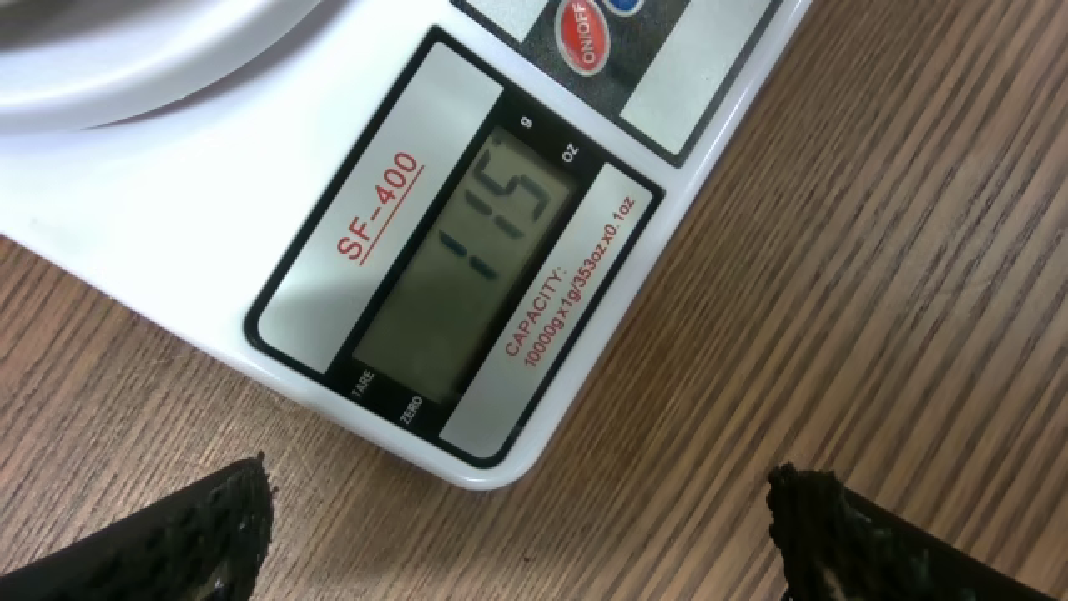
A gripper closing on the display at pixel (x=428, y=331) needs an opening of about 1.9 cm.
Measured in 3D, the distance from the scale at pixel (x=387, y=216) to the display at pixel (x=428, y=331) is 2.3 cm.
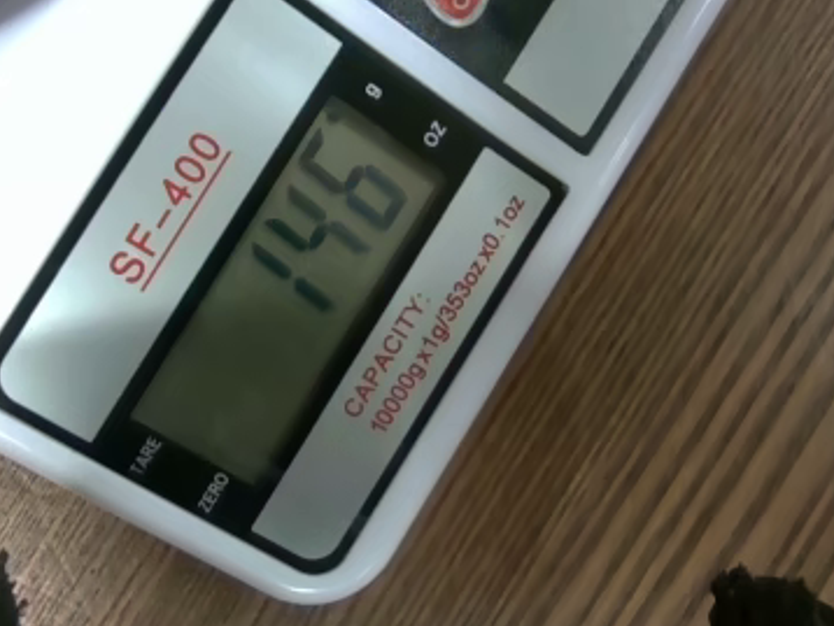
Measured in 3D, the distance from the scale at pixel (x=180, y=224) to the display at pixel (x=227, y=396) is 2.4 cm.
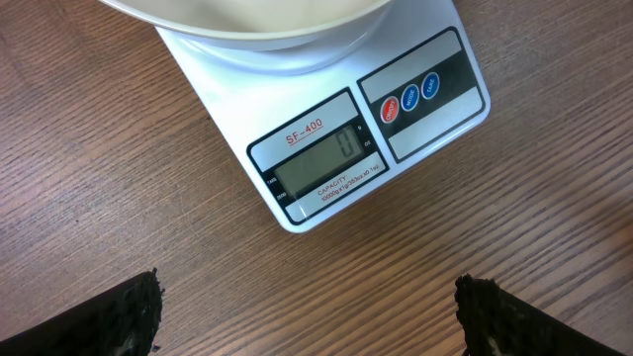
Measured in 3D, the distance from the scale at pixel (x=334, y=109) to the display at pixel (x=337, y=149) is 2.3 cm.
